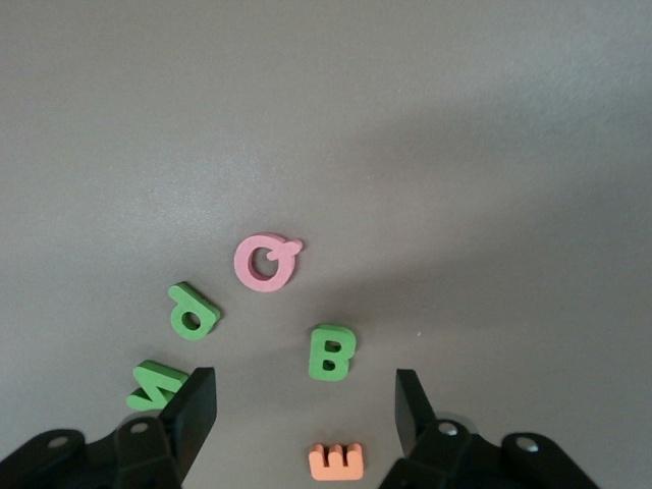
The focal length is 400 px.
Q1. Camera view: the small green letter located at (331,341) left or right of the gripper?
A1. Easy: right.

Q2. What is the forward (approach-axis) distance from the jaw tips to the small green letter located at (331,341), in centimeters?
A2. Close to 6.5 cm.

